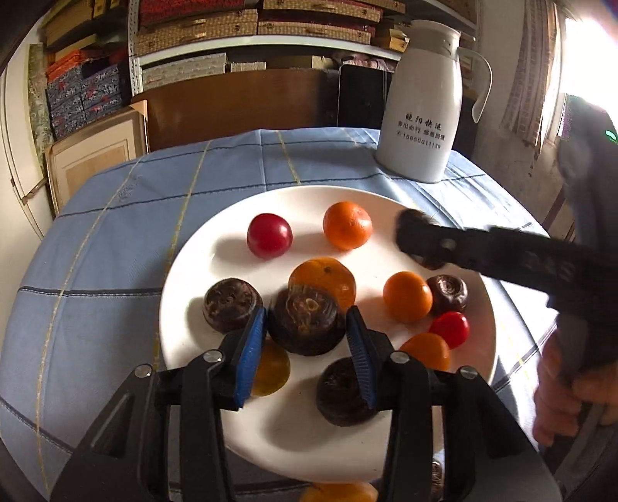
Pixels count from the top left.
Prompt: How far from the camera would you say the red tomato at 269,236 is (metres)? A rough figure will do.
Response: 0.19

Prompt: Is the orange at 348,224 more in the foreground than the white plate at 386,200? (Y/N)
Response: Y

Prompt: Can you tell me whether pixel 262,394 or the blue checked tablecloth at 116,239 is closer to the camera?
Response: pixel 262,394

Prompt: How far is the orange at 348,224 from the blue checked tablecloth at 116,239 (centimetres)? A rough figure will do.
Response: 28

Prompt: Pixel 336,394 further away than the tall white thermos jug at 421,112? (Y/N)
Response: N

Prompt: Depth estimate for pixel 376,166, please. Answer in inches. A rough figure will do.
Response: 15

